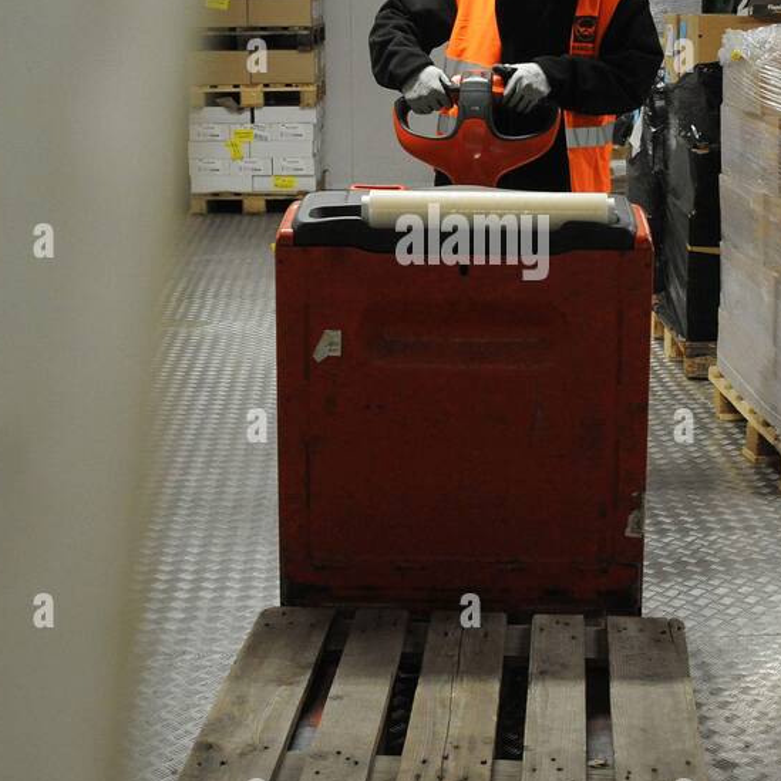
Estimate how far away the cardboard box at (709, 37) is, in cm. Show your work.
Endpoints: (666, 55), (762, 24)
Real size ≈ 38.7 cm
Size in the image = √((762 − 666)² + (55 − 24)²) = 101 px
Focal length ≈ 1330 px
Distance from the camera = focal length × real size / size in the image = 1330 × 38.7 / 101 = 509.6 cm
